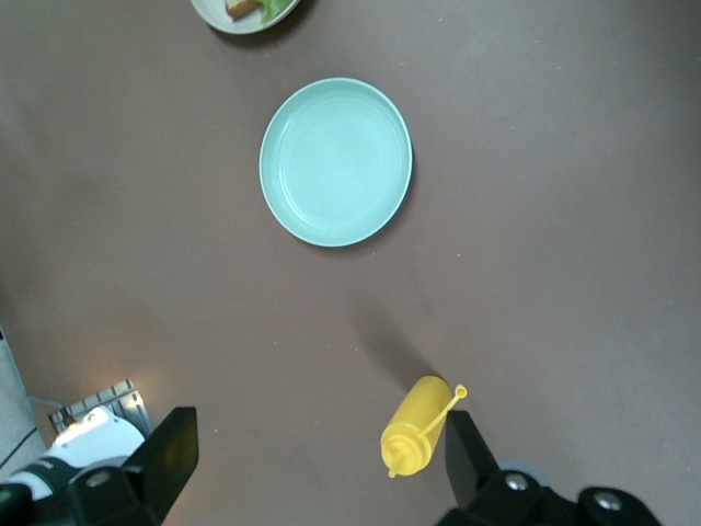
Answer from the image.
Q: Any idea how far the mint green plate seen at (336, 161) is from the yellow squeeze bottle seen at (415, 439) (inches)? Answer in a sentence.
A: In the real scene, the mint green plate seen at (336, 161) and the yellow squeeze bottle seen at (415, 439) are separated by 13.0 in, point to point.
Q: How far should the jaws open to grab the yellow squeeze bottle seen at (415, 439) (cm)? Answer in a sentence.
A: The yellow squeeze bottle seen at (415, 439) is roughly 4.7 cm across.
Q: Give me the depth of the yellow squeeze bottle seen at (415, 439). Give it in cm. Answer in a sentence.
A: From where the picture was taken, the yellow squeeze bottle seen at (415, 439) is about 37.7 cm away.
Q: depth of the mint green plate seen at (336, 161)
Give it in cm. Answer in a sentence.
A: The distance between the lens and the mint green plate seen at (336, 161) is 52.8 cm.
